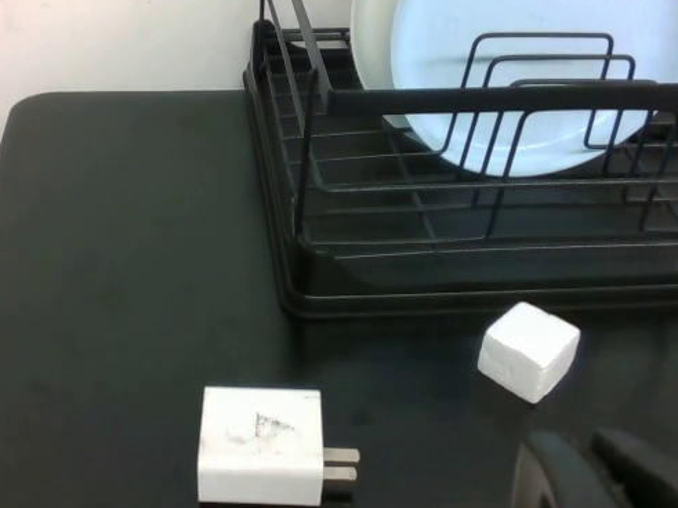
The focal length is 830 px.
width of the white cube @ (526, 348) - 5 centimeters
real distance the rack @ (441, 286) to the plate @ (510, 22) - 20 centimeters
